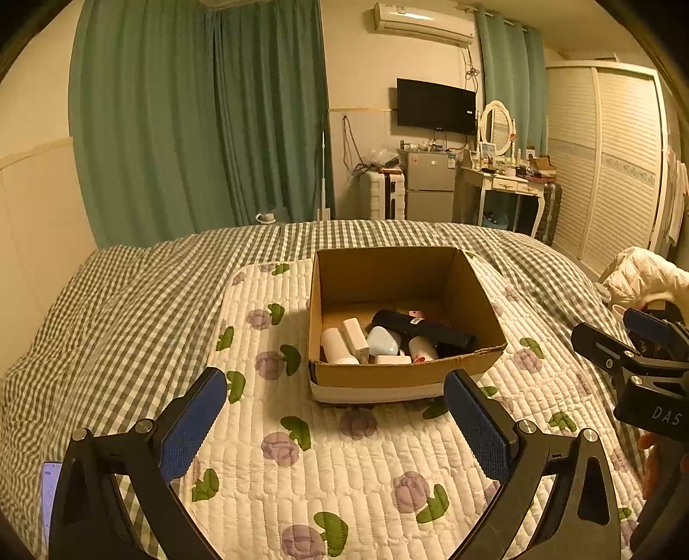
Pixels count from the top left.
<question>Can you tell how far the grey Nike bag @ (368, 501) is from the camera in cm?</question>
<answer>The camera can't see the grey Nike bag from here.</answer>
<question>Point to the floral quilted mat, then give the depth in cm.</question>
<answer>(345, 465), 24.4 centimetres</answer>
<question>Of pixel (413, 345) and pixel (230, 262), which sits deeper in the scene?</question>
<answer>Pixel (230, 262) is the farther one.</answer>
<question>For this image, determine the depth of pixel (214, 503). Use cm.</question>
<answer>I'd estimate 18.7 centimetres.</answer>
